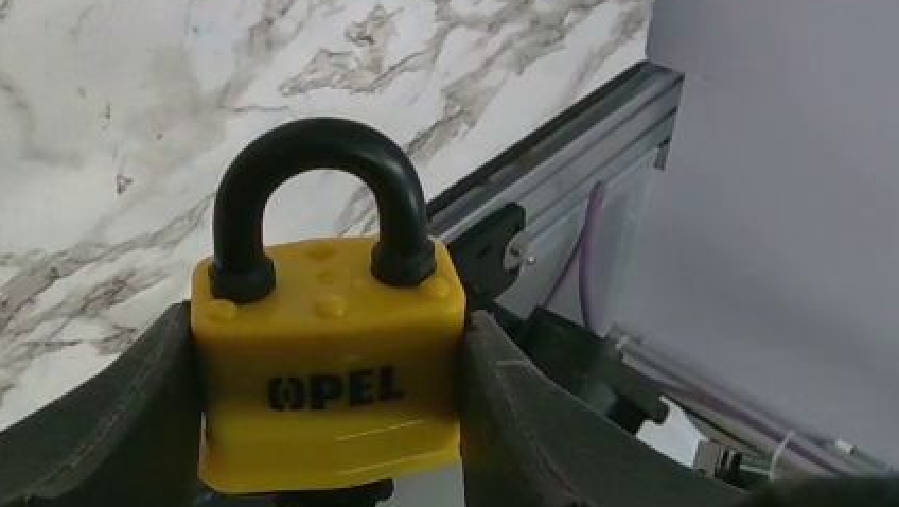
**Tapping the black shackle on its left edge sends it which way, away from the centre or toward the centre of the image?**
Toward the centre

**Suppose the planner flips the frame vertically. Which side, left or right, holds the black shackle?**
Left

**If pixel rows were numbered from the bottom of the photo upward, which of the padlock or the black shackle would sit on a lower-numbered row?**
The padlock

